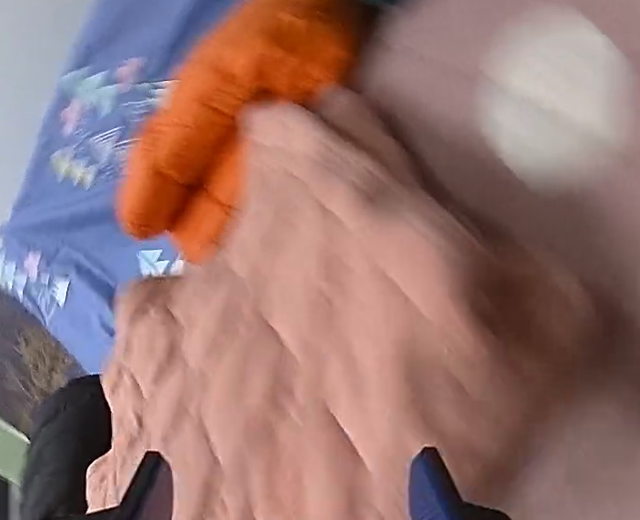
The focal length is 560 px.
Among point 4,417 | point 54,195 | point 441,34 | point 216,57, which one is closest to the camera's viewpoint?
point 441,34

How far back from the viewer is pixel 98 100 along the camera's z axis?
3.927ft

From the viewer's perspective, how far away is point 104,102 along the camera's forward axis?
1.195 m

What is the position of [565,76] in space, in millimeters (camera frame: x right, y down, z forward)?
(94, -72, 193)

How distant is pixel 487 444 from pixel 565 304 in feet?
0.149

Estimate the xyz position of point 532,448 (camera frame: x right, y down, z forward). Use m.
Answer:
(0.063, 0.054, 0.150)

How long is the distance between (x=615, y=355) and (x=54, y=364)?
1545 mm

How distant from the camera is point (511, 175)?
0.664 ft

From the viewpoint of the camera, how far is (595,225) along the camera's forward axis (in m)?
0.162

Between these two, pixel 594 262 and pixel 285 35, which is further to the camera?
pixel 285 35

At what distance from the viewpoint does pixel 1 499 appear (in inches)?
113.91

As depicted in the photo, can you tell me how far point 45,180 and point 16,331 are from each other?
0.461 m

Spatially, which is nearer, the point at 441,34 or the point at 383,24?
the point at 441,34

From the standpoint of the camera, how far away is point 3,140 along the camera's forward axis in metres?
1.326

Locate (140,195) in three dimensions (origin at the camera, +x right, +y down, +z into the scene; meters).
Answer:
(-0.142, -0.054, 0.429)

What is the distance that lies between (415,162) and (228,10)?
99.3 centimetres

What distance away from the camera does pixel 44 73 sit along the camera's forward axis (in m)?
1.271

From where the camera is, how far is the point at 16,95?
1.284 meters

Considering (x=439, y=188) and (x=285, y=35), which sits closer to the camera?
(x=439, y=188)

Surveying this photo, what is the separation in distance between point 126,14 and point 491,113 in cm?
114.7

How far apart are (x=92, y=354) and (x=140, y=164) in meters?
0.996

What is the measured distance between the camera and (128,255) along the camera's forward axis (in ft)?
4.205

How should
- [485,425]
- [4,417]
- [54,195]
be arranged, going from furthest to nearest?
[4,417], [54,195], [485,425]
